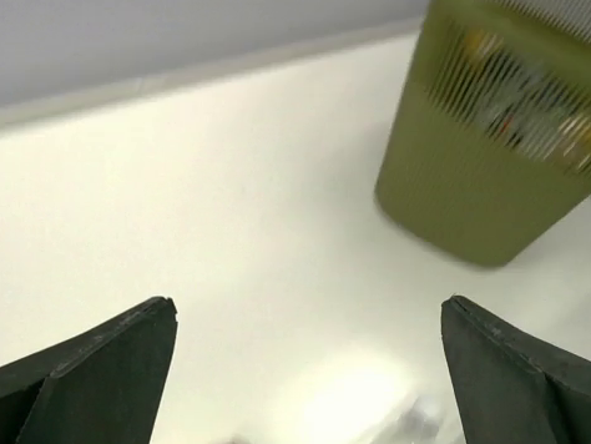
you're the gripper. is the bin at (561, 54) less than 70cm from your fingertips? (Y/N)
Y
